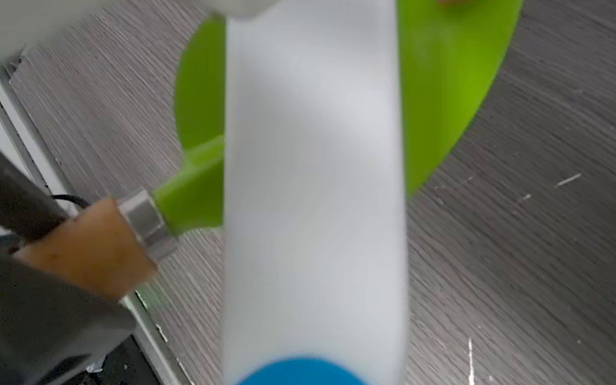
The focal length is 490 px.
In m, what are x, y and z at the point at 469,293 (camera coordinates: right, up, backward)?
(0.070, -0.042, -0.214)

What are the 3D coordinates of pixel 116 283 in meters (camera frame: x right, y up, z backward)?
(-0.045, -0.020, -0.113)

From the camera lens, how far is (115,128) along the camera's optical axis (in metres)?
0.352

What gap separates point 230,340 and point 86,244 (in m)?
0.047

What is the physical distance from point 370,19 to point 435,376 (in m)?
0.166

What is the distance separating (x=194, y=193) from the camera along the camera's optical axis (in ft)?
0.399

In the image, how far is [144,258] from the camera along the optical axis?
0.116 meters

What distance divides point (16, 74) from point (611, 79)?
450mm

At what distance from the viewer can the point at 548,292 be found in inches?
7.87

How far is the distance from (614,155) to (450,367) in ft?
0.344

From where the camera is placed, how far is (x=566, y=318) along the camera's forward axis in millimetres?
195

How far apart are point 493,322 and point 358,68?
15.4 cm

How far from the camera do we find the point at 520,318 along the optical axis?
0.203 metres

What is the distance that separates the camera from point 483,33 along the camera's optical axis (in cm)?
11.0

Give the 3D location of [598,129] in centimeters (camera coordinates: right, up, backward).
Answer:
(11.9, 2.4, -20.5)

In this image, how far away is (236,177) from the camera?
9.0 cm

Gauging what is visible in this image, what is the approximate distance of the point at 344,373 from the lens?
78 mm
